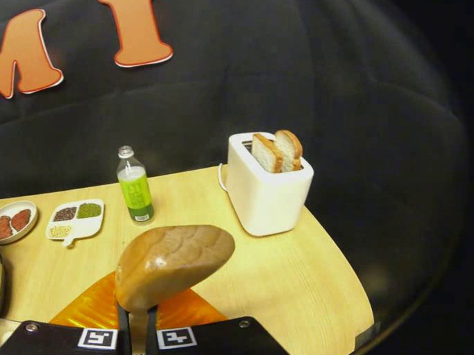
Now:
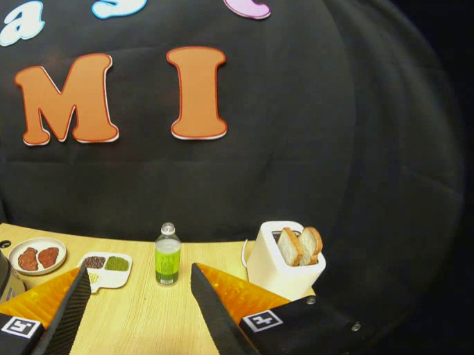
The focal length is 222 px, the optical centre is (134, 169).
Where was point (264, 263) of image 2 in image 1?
[243, 178]
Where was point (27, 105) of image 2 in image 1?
out of view
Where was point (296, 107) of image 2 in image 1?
[242, 26]
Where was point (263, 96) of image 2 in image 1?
[204, 18]
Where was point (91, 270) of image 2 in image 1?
[63, 223]
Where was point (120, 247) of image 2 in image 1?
[90, 193]
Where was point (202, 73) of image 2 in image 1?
[136, 6]
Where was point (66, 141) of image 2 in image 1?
[13, 97]
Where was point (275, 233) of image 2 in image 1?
[247, 143]
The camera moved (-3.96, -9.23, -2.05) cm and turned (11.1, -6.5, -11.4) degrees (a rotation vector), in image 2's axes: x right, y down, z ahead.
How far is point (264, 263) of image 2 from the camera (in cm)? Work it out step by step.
Same point in image 1: (243, 178)
Lens distortion: too large to triangulate
Estimated depth ≈ 37.3 cm
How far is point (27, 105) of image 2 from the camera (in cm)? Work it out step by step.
Same point in image 1: out of view, so can't triangulate
Estimated depth ≈ 67.2 cm
